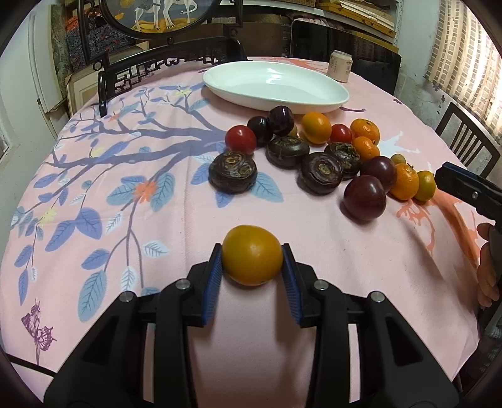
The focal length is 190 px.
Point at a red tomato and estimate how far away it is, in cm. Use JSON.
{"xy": [239, 138], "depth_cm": 17.6}
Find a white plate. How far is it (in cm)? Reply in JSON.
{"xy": [262, 85], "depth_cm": 32.1}
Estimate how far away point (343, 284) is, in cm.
11.5
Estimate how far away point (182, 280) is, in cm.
7.9
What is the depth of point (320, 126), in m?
0.197
